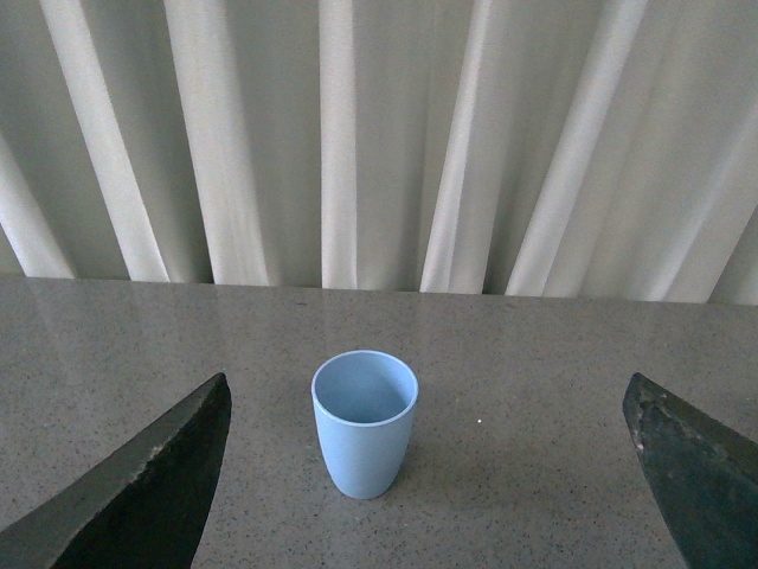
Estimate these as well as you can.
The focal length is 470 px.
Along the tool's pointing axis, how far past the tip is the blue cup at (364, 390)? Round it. 22 centimeters
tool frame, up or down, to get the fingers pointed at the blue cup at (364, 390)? Down
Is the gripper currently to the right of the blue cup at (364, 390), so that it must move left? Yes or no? Yes
